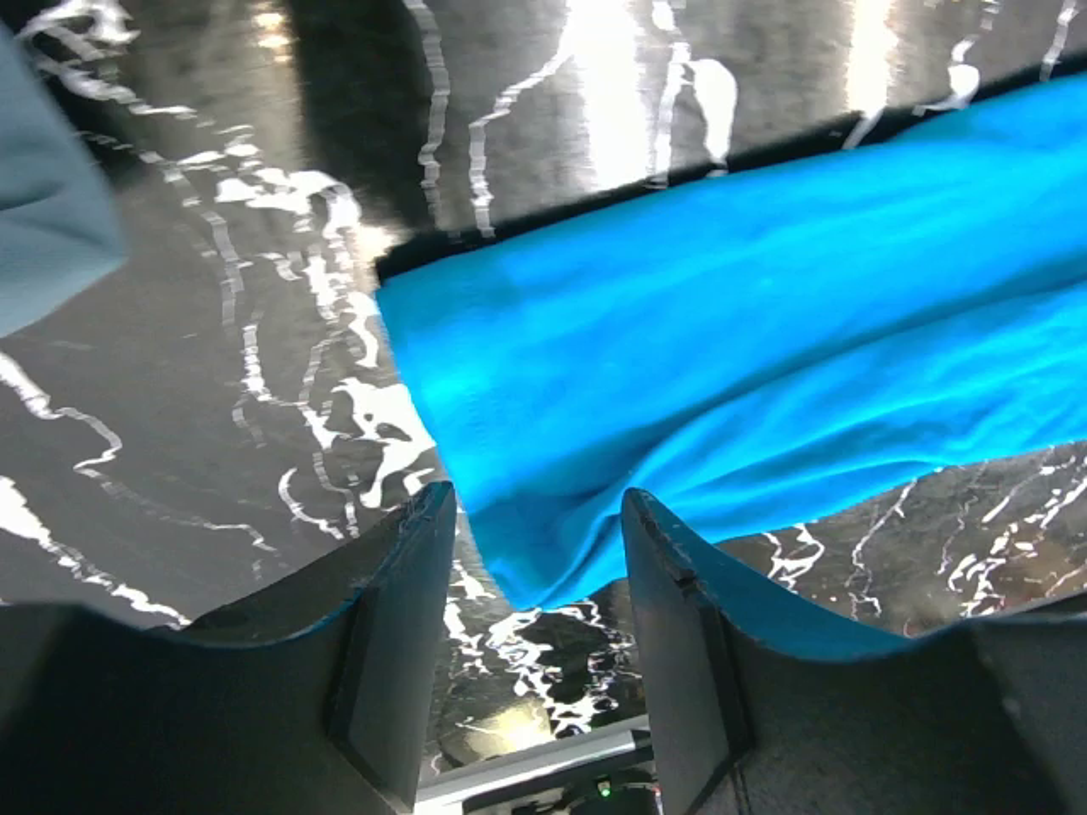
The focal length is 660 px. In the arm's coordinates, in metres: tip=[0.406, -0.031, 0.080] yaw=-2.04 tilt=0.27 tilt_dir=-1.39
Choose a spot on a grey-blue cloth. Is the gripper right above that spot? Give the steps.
Grey-blue cloth: at (61, 245)
Going straight down, the gripper lands at: (499, 365)
Gap right in the image ≈ -0.087 m
Gap up in the image ≈ 0.052 m
Image right, in the arm's axes = (cos(yaw), sin(yaw)) = (cos(-2.04), sin(-2.04)) = (-0.452, -0.892)
Image up, in the arm's axes = (-sin(yaw), cos(yaw)) = (0.892, -0.452)
Move = gap right × image right + gap up × image up = -0.087 × (-0.452, -0.892) + 0.052 × (0.892, -0.452) = (0.086, 0.054) m
New position = tip + move = (0.406, -0.031) + (0.086, 0.054) = (0.492, 0.023) m
Length of the move = √(0.086² + 0.054²) = 0.102 m
Lined up (within 0.02 m)? 0.102 ≥ 0.02, so no
